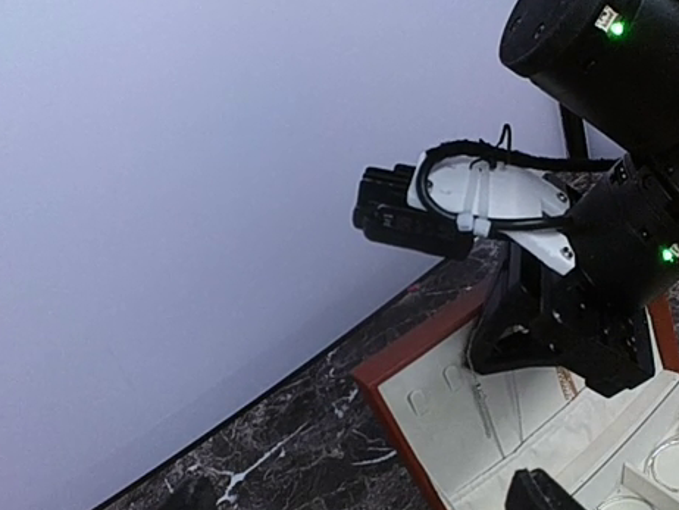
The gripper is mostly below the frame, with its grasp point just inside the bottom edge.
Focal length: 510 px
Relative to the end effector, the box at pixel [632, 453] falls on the right.
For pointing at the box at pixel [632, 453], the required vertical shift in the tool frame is down.
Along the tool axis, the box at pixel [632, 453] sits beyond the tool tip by 7 in.
